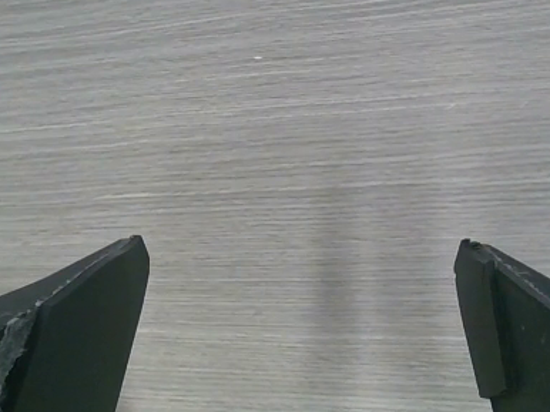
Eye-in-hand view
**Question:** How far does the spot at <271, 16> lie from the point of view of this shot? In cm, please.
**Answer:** 36.0

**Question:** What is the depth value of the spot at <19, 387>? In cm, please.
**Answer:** 9.1

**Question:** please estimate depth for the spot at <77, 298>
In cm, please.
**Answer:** 11.1

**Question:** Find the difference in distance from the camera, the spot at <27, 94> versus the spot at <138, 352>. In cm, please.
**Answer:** 7.0

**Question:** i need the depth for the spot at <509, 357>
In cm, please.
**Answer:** 11.5

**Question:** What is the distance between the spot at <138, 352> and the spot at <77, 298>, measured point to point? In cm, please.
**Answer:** 23.6

